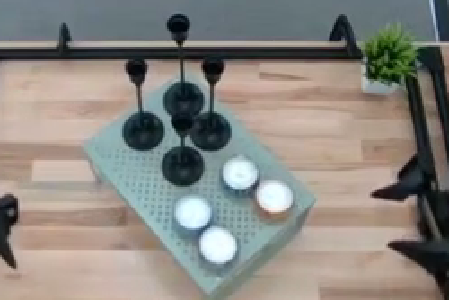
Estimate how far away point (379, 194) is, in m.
0.802
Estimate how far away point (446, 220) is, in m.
0.780
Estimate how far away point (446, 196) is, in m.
0.797
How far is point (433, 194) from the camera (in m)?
0.807
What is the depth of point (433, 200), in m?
0.812
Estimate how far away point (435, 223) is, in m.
0.792
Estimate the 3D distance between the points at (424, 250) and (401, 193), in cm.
9.1
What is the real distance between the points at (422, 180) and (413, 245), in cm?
10.0
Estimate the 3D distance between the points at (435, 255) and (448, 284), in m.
0.039
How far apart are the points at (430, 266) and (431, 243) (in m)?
0.043
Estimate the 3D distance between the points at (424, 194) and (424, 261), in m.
0.098
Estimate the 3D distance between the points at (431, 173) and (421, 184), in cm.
2.2
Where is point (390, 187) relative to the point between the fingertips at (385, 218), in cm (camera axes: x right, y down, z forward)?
1.6, -3.9, 2.3
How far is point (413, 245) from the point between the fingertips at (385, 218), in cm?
5.0
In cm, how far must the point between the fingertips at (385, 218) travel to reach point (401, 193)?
6.0
